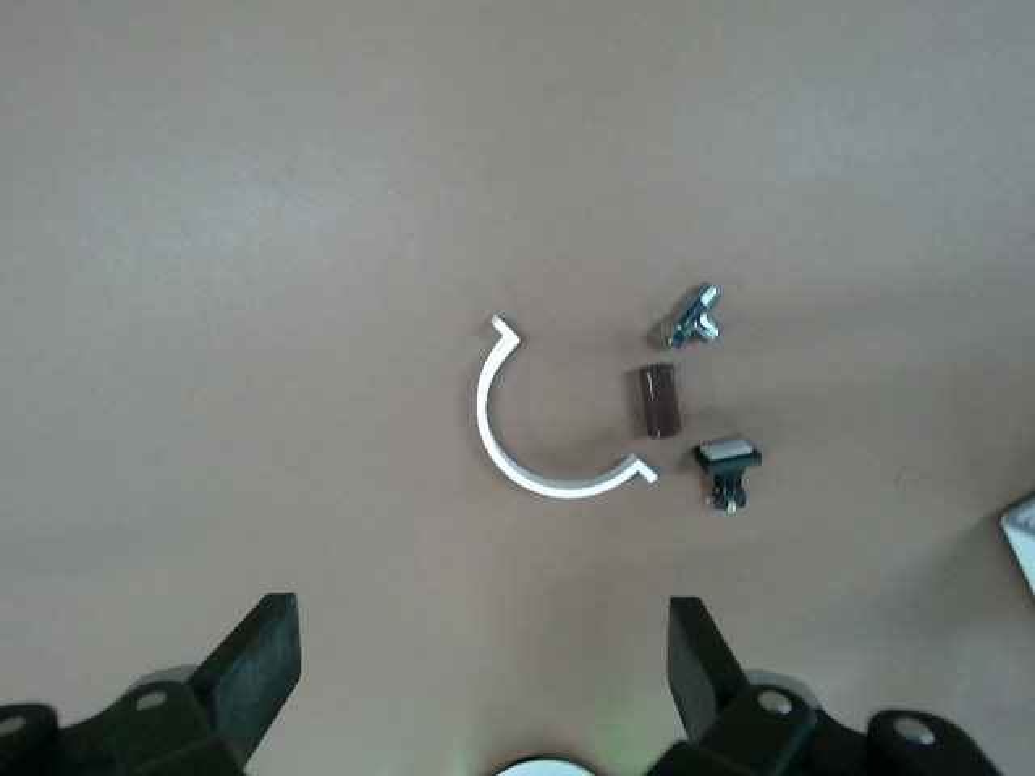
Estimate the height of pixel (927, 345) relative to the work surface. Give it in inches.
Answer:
0.0 inches.
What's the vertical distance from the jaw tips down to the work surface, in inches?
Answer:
15.4 inches.
